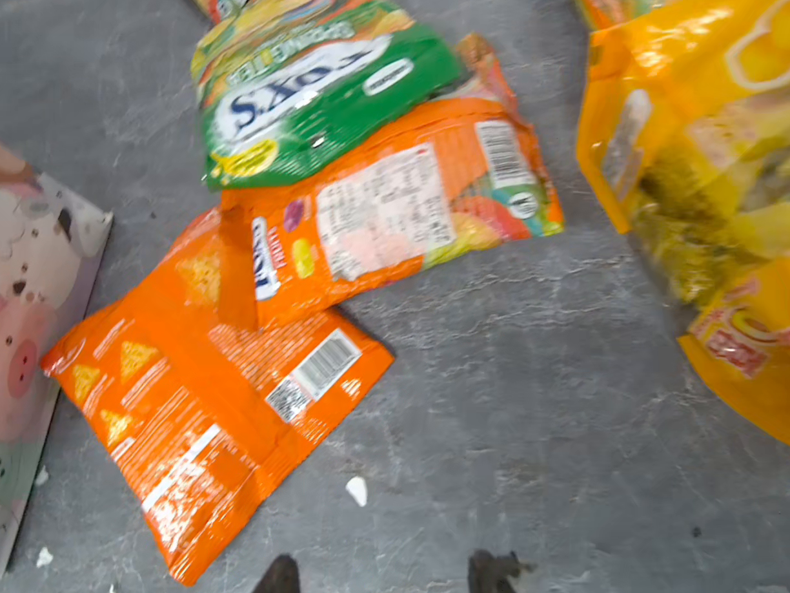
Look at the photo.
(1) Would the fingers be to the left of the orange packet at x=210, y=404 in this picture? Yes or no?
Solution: no
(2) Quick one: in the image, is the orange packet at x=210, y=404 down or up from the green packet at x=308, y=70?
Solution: down
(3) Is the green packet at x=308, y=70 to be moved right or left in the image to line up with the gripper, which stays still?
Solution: right
